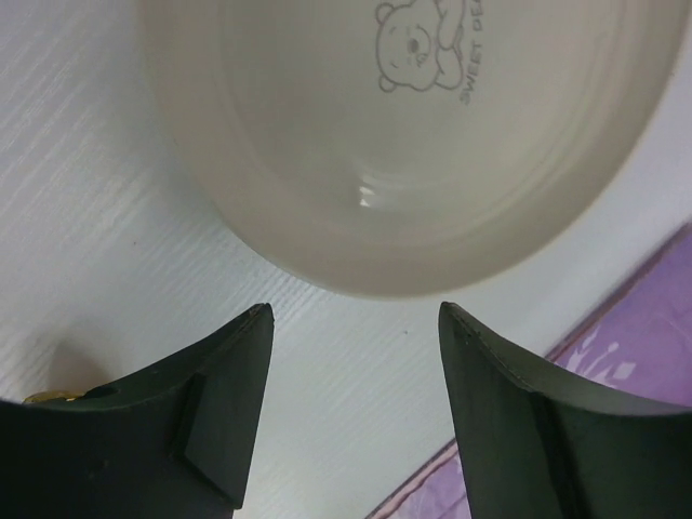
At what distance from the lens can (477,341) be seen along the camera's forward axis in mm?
106

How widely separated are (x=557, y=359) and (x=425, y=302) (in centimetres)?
11.4

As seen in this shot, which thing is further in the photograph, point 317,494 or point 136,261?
point 317,494

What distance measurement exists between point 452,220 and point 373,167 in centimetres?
4.9

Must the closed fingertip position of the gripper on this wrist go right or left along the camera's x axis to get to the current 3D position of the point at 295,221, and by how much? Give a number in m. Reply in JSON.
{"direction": "left", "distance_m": 0.025}

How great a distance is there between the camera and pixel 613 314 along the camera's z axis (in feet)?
0.870

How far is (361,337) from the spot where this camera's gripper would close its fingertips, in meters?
0.073

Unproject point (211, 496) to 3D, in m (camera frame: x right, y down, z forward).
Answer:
(-0.030, 0.051, 0.090)

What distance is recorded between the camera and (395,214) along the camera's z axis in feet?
0.632

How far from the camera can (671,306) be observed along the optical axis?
0.915 ft

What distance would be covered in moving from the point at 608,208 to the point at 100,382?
268 mm

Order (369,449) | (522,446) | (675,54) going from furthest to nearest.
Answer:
1. (369,449)
2. (675,54)
3. (522,446)

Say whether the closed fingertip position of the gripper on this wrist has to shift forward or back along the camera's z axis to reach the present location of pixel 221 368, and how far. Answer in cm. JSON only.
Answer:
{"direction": "back", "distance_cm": 5.4}

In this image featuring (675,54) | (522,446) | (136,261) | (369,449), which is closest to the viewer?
(522,446)

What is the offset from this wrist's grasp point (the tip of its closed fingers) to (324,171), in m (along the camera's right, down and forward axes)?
(-0.012, -0.056, 0.026)

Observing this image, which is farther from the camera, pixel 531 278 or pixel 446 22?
pixel 531 278

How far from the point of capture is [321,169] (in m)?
0.174

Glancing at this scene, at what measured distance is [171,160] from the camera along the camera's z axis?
157 mm

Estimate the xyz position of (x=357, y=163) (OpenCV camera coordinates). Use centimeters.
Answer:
(0.2, -4.0, 17.7)

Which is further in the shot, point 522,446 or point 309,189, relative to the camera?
point 309,189

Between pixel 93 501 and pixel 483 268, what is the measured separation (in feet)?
0.640

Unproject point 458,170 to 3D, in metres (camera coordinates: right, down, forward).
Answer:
(0.049, -0.041, 0.191)

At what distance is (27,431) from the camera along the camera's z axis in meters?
0.045

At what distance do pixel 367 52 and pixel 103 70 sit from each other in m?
0.092

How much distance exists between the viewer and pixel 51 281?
164 millimetres

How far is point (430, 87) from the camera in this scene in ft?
0.563

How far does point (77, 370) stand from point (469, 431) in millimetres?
168
